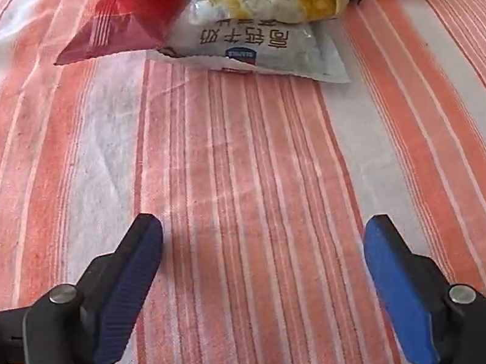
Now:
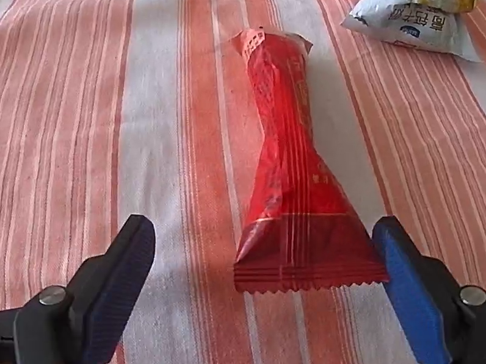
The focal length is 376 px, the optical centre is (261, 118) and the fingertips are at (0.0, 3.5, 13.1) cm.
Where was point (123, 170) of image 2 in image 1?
out of view
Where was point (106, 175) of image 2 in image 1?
out of view
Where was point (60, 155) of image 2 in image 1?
out of view
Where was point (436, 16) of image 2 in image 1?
[275, 31]
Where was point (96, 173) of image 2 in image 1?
out of view
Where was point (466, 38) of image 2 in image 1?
[332, 54]
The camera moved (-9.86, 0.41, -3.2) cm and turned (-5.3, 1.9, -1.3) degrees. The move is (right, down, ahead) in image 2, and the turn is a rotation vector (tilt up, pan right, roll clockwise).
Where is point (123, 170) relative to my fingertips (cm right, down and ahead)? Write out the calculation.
Same point in image 1: out of view, so can't triangulate
Estimated depth ≈ 14.0 cm
Right of the camera ≈ -5.5 cm
Down from the camera ≈ 2.1 cm
From the fingertips = (right, down, depth) − fingertips = (-5.5, 2.1, 14.0) − (0.0, 3.5, 13.1) = (-5.5, -1.4, 0.9) cm
Would closing now pinch that exact spot? no
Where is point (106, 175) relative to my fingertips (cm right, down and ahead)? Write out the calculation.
Same point in image 1: out of view, so can't triangulate
Estimated depth ≈ 13.8 cm
Right of the camera ≈ -6.1 cm
Down from the camera ≈ 2.3 cm
From the fingertips = (right, down, depth) − fingertips = (-6.1, 2.3, 13.8) − (0.0, 3.5, 13.1) = (-6.1, -1.2, 0.7) cm
Would closing now pinch that exact spot? no
